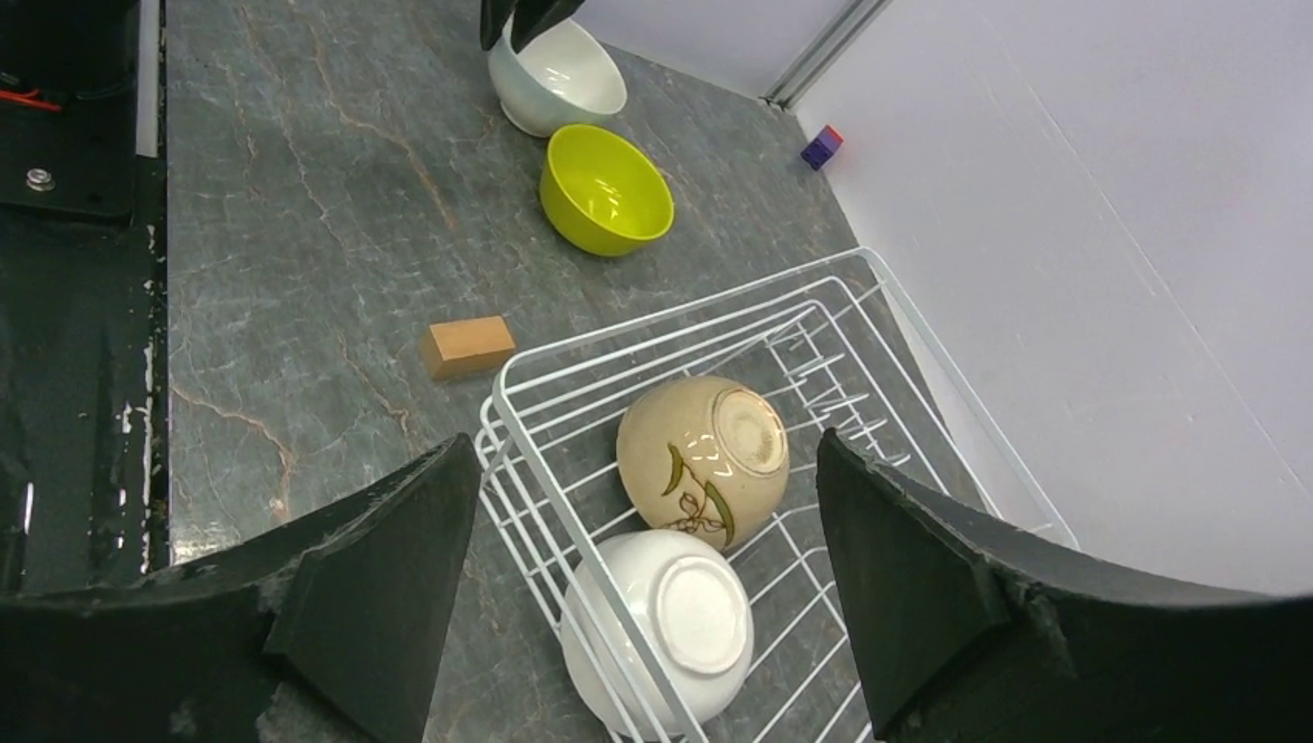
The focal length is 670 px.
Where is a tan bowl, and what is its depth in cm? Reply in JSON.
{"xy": [699, 441], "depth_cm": 39.0}
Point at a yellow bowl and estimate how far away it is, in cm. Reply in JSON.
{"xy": [604, 192], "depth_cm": 56.8}
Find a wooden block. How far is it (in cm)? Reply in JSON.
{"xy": [466, 347], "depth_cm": 40.2}
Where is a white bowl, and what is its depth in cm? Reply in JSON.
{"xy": [581, 73], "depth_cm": 57.3}
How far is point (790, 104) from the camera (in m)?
0.959
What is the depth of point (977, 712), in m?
0.076
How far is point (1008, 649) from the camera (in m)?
0.069
